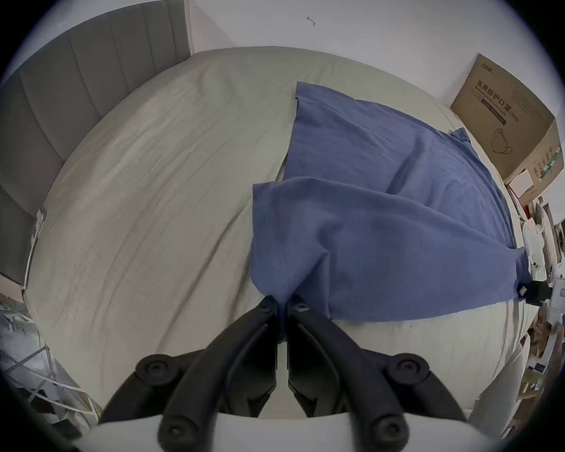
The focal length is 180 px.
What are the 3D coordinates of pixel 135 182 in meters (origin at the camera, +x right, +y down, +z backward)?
(-0.176, -0.052, -0.159)

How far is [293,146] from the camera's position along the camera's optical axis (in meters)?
0.192

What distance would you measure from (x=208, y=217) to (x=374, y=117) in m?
0.302

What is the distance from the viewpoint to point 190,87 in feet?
0.899

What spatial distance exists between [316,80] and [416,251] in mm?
396

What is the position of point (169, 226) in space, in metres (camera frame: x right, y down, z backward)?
(-0.104, 0.000, -0.141)

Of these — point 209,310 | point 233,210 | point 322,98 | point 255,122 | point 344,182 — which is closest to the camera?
point 209,310

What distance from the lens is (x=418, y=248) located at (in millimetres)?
152

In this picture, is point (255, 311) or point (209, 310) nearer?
point (255, 311)

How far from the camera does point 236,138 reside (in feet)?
0.636

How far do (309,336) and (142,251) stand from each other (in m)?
0.155

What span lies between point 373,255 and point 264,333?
125mm

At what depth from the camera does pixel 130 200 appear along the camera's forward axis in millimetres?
148

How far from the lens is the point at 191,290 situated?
120 mm

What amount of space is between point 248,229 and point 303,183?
62 mm

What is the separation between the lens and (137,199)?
0.492 feet

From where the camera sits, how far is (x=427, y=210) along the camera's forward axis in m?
0.156

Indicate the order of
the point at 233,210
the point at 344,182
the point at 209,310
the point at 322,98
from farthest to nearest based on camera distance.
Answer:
the point at 322,98 → the point at 344,182 → the point at 233,210 → the point at 209,310

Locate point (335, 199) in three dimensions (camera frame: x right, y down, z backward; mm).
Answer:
(50, -24, -159)

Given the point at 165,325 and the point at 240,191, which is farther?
the point at 240,191

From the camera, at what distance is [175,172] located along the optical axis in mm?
167

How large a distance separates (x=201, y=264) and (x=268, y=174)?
105 millimetres

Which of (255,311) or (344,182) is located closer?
(255,311)
